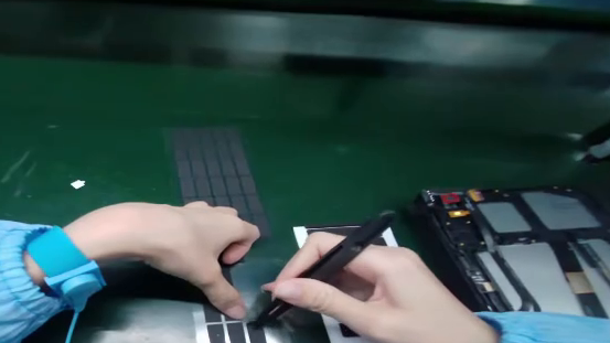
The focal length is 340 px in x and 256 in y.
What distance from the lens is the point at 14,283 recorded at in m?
0.103

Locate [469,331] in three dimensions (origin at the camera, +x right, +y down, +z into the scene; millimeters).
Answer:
(73, 93, 162)

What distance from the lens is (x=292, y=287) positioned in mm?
165

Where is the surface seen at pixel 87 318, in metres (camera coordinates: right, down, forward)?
(-0.130, 0.115, 0.168)

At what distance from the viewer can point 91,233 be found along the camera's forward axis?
129mm

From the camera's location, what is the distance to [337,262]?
0.572ft

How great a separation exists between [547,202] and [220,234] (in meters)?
0.254

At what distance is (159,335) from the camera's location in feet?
0.557

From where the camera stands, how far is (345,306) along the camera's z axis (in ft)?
0.533

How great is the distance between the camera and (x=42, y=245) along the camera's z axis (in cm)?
12.2

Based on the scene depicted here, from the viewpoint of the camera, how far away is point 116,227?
0.135m

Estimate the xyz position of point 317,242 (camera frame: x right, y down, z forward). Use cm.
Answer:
(0.8, 4.7, 18.7)

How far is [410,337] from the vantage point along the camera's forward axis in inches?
5.94
